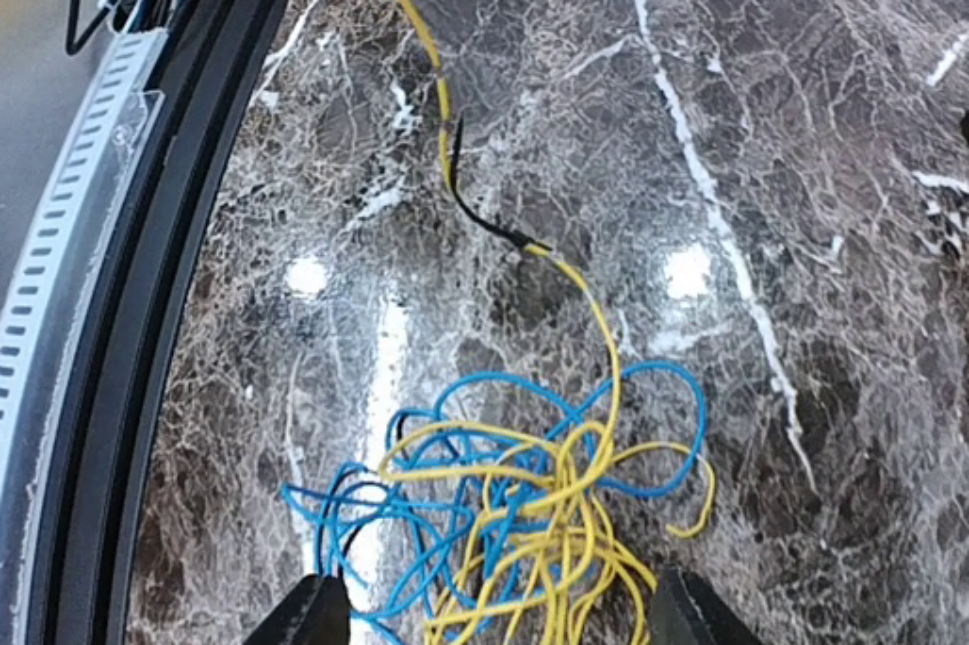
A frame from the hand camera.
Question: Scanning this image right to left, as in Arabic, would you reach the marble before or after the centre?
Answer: Before

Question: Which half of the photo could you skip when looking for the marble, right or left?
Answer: Left

